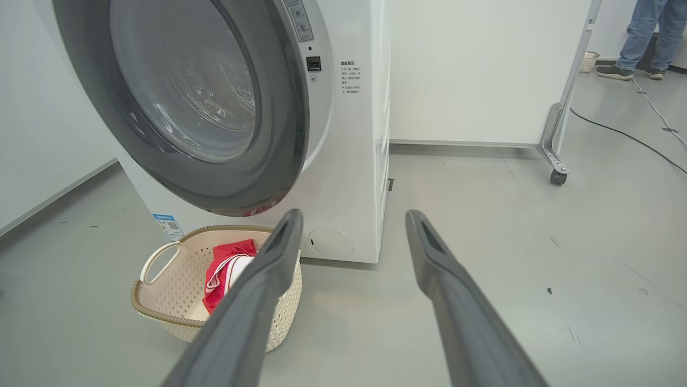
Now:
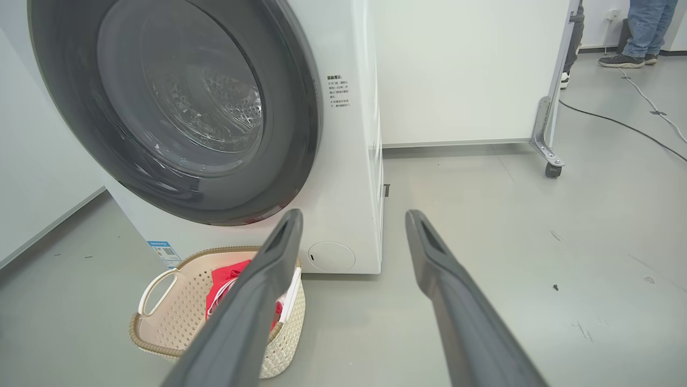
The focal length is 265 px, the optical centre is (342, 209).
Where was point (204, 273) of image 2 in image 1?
[205, 249]
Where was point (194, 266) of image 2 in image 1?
[196, 241]
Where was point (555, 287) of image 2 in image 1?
[549, 290]
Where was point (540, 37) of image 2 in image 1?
[556, 43]
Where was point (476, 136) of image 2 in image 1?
[484, 138]
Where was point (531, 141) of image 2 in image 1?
[538, 147]
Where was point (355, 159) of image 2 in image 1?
[362, 146]
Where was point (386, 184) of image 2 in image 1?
[390, 178]
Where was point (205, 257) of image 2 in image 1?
[207, 233]
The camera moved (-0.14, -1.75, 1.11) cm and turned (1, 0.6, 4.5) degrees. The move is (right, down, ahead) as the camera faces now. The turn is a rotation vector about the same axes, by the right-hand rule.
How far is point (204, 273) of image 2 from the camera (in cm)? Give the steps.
In image 1: (205, 249)
Lens distortion: small
Corrected for the turn = (205, 249) rotated by (-1, -0.6, -4.5) degrees = (205, 265)
Parallax in y = 265 − 273 = -8 px, too small to triangulate
Depth ≈ 61.6 cm
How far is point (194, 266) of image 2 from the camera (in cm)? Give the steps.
In image 1: (196, 241)
Lens distortion: small
Corrected for the turn = (196, 241) rotated by (-1, -0.6, -4.5) degrees = (195, 257)
Parallax in y = 257 − 266 = -9 px, too small to triangulate
Depth ≈ 60.0 cm
